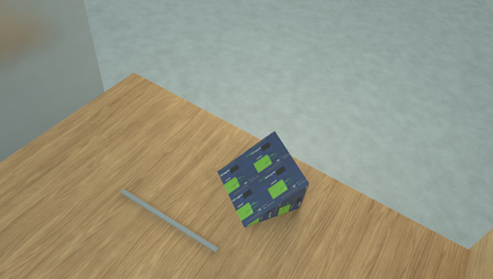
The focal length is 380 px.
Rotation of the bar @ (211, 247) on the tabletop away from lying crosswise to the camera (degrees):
31
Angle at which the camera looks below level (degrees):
47
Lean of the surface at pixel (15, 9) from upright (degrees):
0
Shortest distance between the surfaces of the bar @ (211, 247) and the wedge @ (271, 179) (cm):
6.6
